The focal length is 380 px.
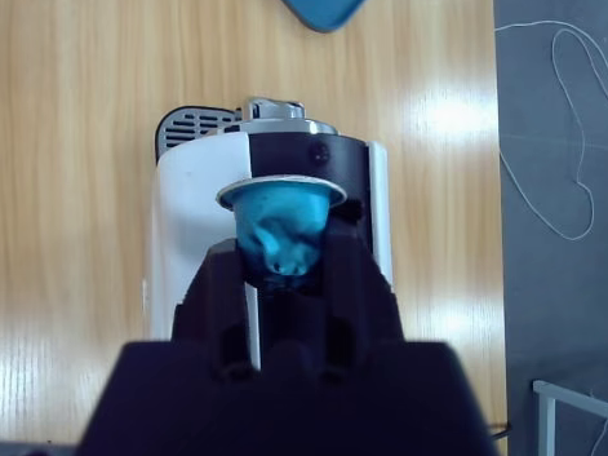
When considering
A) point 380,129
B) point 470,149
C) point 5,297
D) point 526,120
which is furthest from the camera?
point 526,120

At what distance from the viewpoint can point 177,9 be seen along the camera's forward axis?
0.336 m

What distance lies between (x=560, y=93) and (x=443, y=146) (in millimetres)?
1697

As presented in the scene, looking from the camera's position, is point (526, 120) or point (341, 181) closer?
point (341, 181)

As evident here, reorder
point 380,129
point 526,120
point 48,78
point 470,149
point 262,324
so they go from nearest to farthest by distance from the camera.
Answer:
point 262,324 < point 48,78 < point 380,129 < point 470,149 < point 526,120

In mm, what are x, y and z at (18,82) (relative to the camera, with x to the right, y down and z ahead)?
(-214, -110, 282)

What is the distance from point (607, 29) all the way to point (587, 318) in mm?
1397

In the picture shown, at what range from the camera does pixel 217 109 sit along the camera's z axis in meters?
0.321

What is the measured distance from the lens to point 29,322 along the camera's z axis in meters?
0.275

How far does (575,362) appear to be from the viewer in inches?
68.47

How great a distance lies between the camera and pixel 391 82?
1.410 ft

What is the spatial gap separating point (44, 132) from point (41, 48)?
0.064 m

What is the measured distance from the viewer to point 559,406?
1.646 m

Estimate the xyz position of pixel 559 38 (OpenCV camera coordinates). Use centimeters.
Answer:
(112.3, -83.3, 178.0)

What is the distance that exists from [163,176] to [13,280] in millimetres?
212

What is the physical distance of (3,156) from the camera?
0.275 metres

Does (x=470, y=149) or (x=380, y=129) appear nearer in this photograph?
(x=380, y=129)

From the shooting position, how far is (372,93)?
16.49 inches

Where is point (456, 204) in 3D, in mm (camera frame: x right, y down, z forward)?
(178, -27, 463)

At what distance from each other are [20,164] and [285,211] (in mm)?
275

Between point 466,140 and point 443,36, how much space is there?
120 millimetres

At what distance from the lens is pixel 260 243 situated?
0.336ft

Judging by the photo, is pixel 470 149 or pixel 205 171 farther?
pixel 470 149
